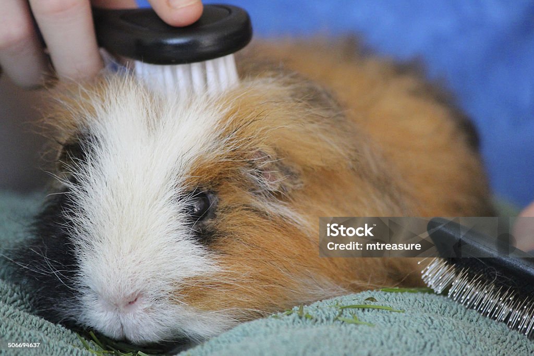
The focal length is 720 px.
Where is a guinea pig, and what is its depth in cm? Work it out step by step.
Pixel: (238, 192)
Edges: (17, 259), (469, 124)
Span in pixels = sqrt((469 - 17)^2 + (259 - 124)^2) = 472 px
Real span ≈ 17.1 cm
Distance = focal length * real span / span in pixels = 720 * 17.1 / 472 = 26.1 cm
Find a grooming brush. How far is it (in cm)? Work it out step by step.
Pixel: (177, 47)
Edges: (97, 38), (242, 47)
Span in pixels = sqrt((242 - 97)^2 + (47 - 38)^2) = 145 px
Real span ≈ 5.4 cm
Distance = focal length * real span / span in pixels = 720 * 5.4 / 145 = 26.8 cm
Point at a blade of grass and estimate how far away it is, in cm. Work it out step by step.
Pixel: (371, 307)
Edges: (339, 306), (403, 310)
Span in pixels = sqrt((403 - 339)^2 + (310 - 306)^2) = 64 px
Real span ≈ 2.1 cm
Distance = focal length * real span / span in pixels = 720 * 2.1 / 64 = 23.6 cm
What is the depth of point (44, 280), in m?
0.25
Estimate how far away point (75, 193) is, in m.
0.26
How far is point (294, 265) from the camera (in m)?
0.26
